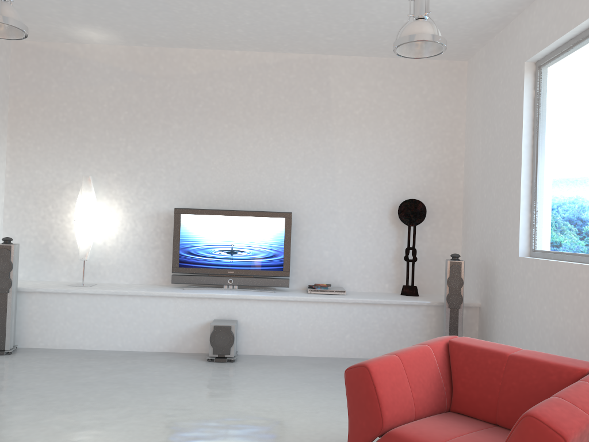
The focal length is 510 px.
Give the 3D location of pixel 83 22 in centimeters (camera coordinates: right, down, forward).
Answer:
(-226, -212, 545)

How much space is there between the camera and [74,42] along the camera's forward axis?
6078 mm

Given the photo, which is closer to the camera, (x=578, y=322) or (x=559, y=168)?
(x=578, y=322)

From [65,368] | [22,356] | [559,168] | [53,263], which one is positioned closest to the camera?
[559,168]

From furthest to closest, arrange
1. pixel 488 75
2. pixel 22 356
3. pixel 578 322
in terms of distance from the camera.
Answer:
pixel 488 75, pixel 22 356, pixel 578 322

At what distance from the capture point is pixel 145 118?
20.1 feet

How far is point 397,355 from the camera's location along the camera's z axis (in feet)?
9.37

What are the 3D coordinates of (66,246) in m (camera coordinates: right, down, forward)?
(-2.72, 0.30, 6.07)

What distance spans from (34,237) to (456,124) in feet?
17.2

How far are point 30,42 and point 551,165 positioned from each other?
5.87 m

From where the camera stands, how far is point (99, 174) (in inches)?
240

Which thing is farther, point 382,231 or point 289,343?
point 382,231

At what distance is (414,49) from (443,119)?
2.54 metres

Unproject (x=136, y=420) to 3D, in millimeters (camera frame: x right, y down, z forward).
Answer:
(-1104, 1392, 3553)

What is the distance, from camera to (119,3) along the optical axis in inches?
195

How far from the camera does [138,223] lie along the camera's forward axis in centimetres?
610

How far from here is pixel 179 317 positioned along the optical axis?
217 inches

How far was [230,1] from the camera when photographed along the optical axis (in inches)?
190

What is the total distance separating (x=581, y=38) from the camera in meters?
4.00

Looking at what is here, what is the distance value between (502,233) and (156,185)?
12.8 feet

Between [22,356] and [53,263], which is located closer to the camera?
[22,356]

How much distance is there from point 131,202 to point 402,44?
3.83 meters

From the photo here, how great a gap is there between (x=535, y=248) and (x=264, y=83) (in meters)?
3.54
